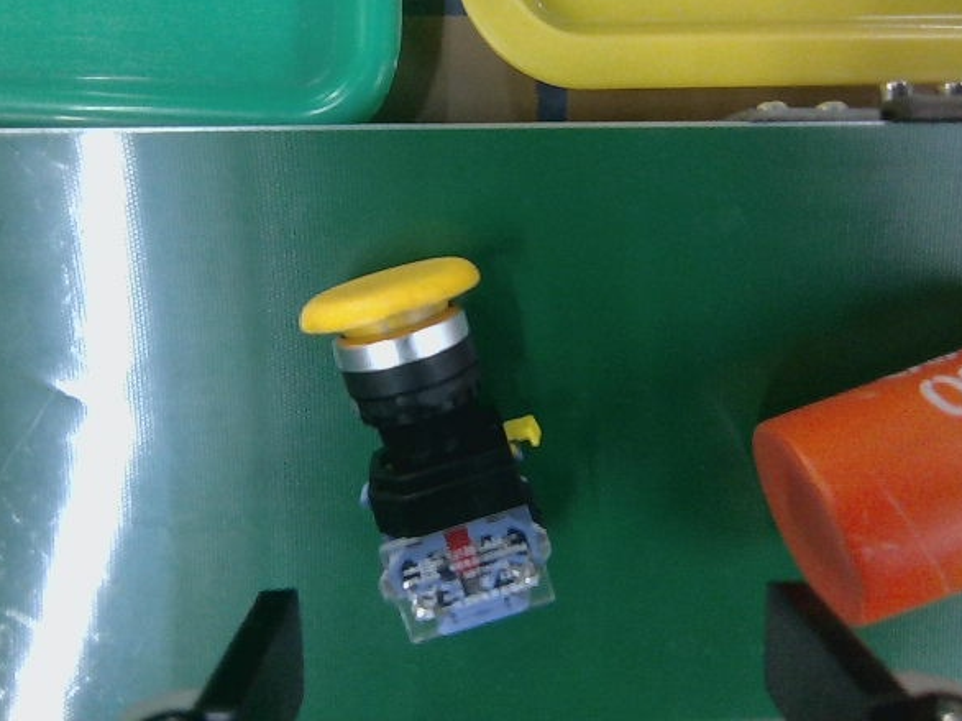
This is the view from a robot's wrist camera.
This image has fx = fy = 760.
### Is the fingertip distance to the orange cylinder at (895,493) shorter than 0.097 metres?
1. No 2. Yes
2.

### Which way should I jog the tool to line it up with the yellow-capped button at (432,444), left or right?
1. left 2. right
1.

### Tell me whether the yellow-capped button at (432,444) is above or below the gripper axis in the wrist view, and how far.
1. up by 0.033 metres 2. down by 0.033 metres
1.

